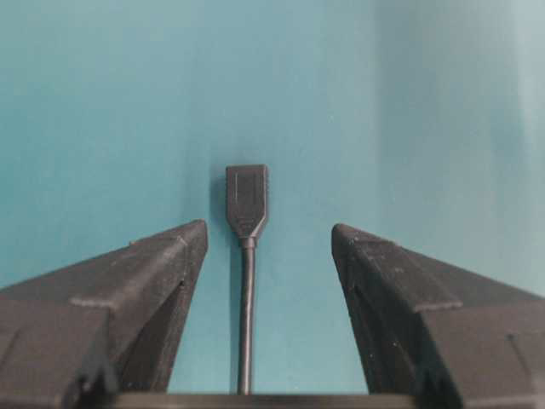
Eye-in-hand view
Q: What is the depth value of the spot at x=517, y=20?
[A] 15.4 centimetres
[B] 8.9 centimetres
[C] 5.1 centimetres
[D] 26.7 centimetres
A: [D]
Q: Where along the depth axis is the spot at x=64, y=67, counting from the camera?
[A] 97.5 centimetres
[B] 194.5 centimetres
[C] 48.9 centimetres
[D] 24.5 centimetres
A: [D]
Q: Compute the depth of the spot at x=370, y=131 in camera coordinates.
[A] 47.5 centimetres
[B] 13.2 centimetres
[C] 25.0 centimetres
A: [C]
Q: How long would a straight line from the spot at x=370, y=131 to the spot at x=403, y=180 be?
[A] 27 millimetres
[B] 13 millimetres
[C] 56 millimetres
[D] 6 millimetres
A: [A]
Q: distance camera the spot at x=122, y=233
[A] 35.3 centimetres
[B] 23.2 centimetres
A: [B]
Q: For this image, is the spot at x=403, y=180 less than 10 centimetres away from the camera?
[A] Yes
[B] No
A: [B]
